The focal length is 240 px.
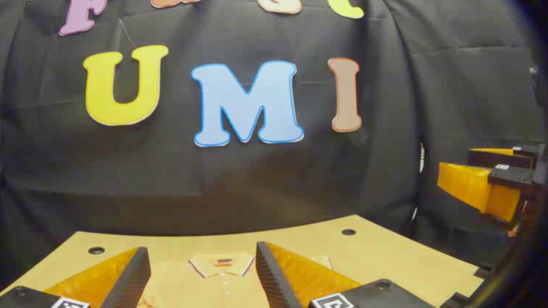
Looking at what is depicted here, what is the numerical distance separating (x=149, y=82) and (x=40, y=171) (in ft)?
1.699

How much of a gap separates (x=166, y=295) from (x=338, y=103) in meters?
0.758

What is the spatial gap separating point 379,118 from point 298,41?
0.407 m

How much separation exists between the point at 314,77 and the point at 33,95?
0.962 meters

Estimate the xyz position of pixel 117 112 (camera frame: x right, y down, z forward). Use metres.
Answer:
(-0.430, -0.133, 0.536)

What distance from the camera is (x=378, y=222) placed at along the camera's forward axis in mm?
860

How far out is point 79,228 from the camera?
54.1 cm

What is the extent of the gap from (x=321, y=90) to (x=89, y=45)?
78.6cm

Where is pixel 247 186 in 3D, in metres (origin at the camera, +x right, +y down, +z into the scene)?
(-0.076, 0.111, 0.694)

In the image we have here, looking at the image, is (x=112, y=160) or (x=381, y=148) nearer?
(x=112, y=160)

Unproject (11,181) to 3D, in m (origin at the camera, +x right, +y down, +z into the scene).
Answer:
(-0.907, 0.137, 0.422)

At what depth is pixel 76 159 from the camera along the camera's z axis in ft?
1.708

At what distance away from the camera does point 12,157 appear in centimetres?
42.0

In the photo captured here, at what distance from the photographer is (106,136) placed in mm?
551

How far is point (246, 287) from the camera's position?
44.4cm

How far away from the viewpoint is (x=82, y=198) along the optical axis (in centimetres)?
53.7

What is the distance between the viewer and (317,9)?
69.5 cm

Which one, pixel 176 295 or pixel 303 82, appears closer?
pixel 176 295

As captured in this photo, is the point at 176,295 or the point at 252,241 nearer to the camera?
the point at 176,295

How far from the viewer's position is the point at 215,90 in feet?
2.060

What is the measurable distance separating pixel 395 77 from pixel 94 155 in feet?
3.573
